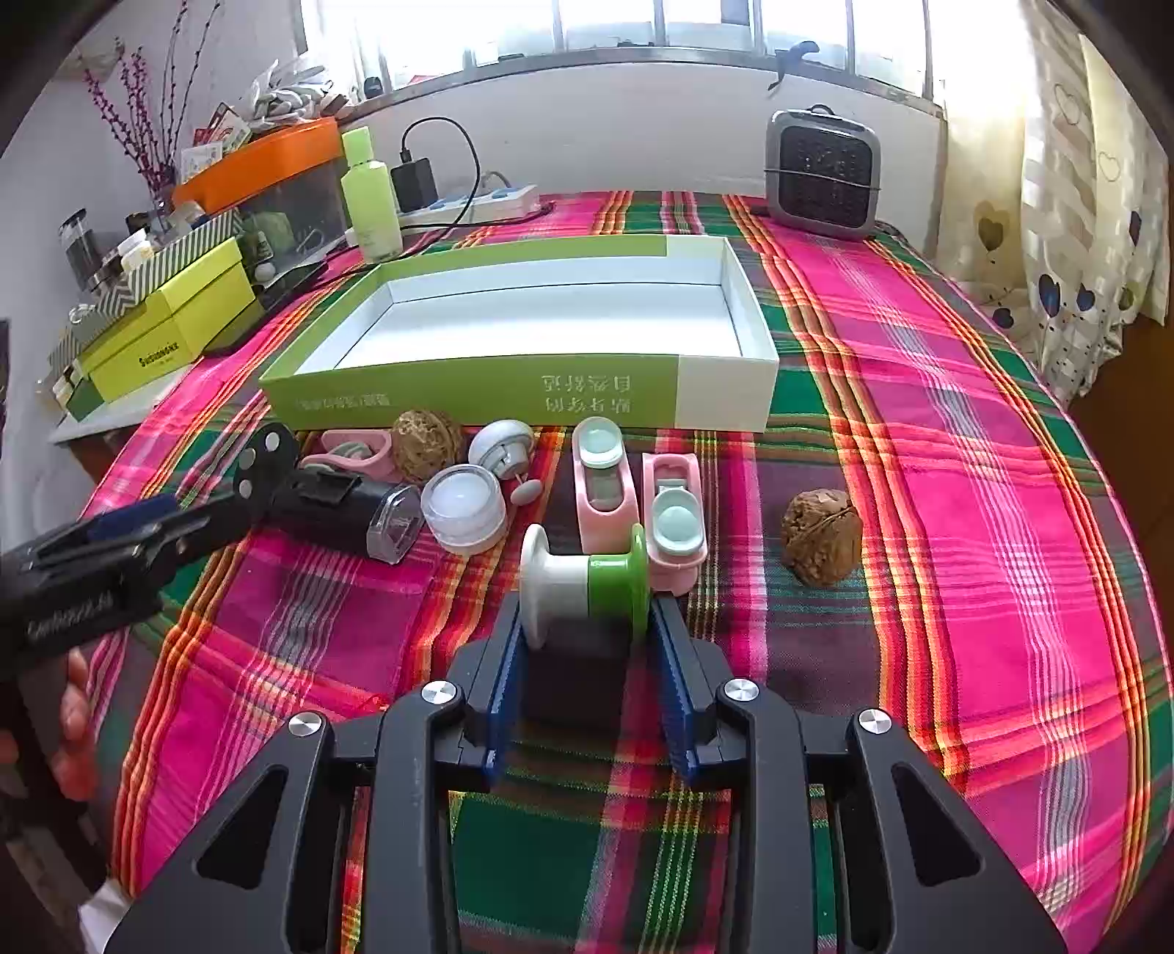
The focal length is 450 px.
<question>Tell me if the white jar would slide into a 5 centimetres opening without touching the sides. Reply YES or NO.</question>
<answer>YES</answer>
<question>How far into the scene is the grey heater, counting from the camera in cm? No need to be exact. Don't use digits.</question>
<answer>thirty-one centimetres</answer>
<question>In this picture, how far from the camera is the black sharpener in cm? No need to be exact. Don't use digits.</question>
<answer>fourteen centimetres</answer>
<question>Depth estimate for the white jar, please. Use cm. No need to be exact. Don't use digits.</question>
<answer>fourteen centimetres</answer>
